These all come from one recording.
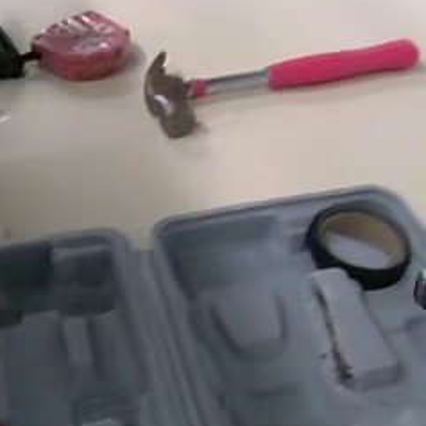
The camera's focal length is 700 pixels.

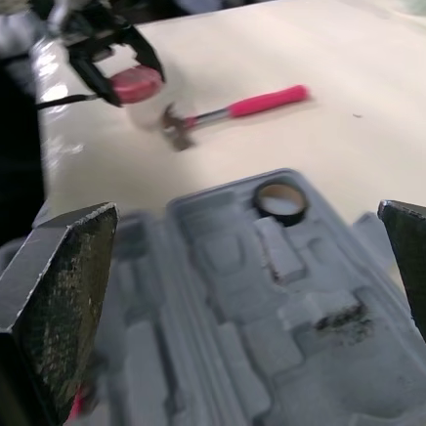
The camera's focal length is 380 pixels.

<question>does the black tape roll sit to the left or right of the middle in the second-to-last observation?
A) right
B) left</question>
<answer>A)</answer>
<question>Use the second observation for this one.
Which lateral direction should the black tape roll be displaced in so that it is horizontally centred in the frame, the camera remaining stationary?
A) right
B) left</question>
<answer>B)</answer>
